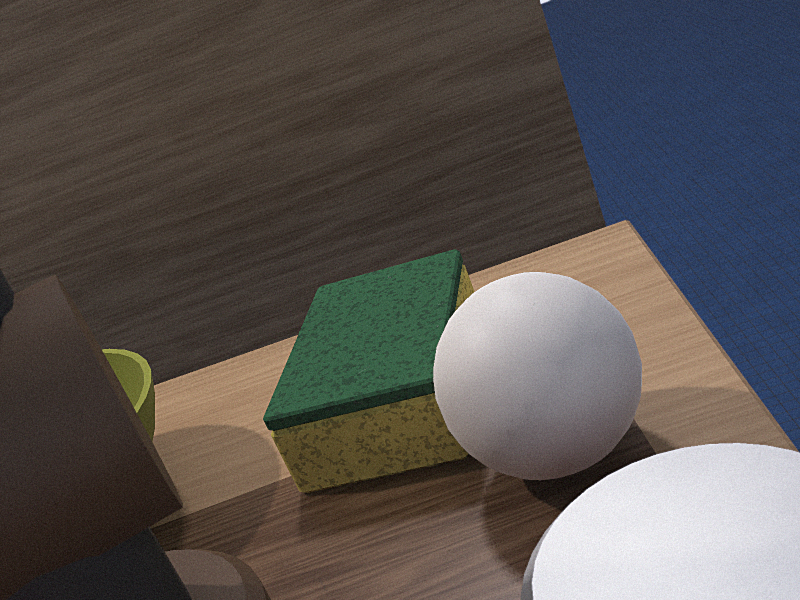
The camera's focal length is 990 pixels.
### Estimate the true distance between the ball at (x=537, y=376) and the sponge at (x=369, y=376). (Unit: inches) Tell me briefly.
About 3.2 in, straight-line.

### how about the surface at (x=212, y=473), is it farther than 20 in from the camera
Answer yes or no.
no

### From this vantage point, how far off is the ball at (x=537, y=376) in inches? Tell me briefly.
About 10.9 in from the camera.

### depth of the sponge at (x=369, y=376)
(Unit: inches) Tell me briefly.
13.4 in or so.

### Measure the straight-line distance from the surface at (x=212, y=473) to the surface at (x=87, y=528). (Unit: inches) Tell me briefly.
Looks like 7.0 in.

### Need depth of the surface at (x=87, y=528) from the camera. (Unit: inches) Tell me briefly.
That's 8.5 in.

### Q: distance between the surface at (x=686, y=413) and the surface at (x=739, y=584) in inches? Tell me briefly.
~4.7 in

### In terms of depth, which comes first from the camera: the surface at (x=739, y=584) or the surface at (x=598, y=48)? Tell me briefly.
It looks like the surface at (x=739, y=584) is nearer.

